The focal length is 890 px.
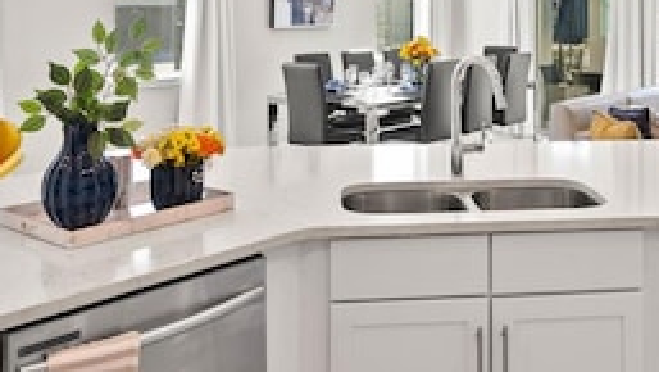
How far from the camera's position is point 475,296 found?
6.92 ft

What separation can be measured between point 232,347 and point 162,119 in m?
5.15

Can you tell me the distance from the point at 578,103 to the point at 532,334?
3.79 metres

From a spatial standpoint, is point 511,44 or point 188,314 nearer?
point 188,314

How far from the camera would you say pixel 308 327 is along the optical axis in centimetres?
214

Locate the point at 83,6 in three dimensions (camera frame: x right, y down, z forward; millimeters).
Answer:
(-1668, -1239, 6228)

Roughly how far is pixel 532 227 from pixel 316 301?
21.1 inches

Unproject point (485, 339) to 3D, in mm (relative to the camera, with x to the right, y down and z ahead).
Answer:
(373, 361, 2116)

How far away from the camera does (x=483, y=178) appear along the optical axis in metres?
2.58

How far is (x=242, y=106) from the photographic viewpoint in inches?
290

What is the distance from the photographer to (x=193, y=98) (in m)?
6.81

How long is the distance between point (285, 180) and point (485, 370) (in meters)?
0.81

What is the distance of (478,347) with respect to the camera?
2120 millimetres

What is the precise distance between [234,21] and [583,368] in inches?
216

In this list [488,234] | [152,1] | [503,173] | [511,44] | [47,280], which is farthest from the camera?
[511,44]

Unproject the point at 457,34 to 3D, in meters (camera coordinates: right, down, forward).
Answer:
(1.33, -1.56, 9.00)

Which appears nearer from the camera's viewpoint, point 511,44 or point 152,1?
point 152,1

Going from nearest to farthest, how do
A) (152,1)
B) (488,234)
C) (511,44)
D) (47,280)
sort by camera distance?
1. (47,280)
2. (488,234)
3. (152,1)
4. (511,44)

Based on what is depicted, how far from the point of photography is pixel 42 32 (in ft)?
19.8

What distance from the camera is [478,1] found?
8.82 m

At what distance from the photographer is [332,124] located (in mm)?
6060

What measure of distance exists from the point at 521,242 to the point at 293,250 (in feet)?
1.76

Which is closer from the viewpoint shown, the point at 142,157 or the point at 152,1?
the point at 142,157
